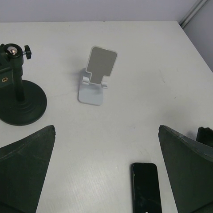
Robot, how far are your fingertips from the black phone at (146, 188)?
32.6 cm
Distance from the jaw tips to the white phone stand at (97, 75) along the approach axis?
25.6 cm
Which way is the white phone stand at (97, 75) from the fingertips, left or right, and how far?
2.5 cm to the left
